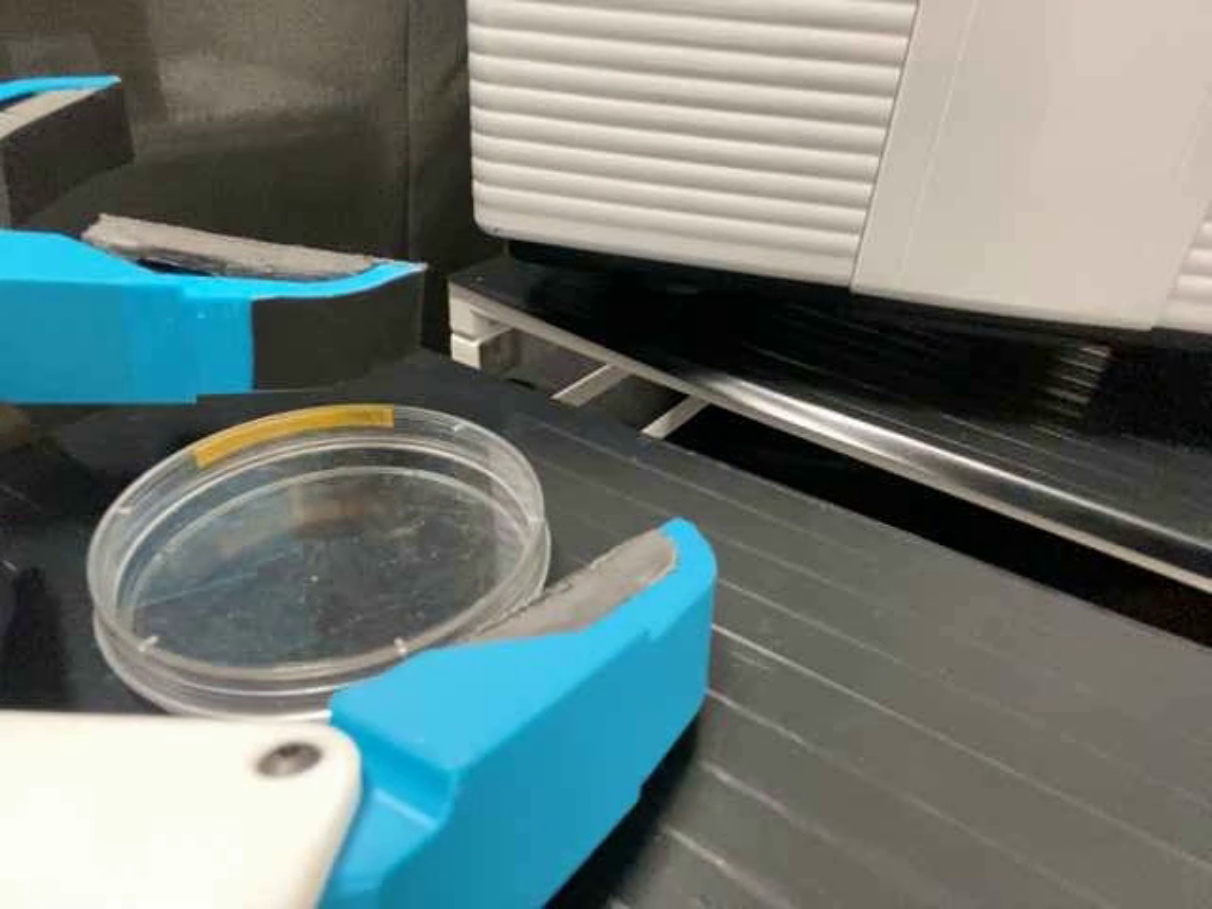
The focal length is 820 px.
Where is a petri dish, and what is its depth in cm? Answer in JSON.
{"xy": [309, 548], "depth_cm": 18.6}
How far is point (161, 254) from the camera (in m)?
0.19
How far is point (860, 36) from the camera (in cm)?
20.5
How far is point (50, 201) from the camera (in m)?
0.24
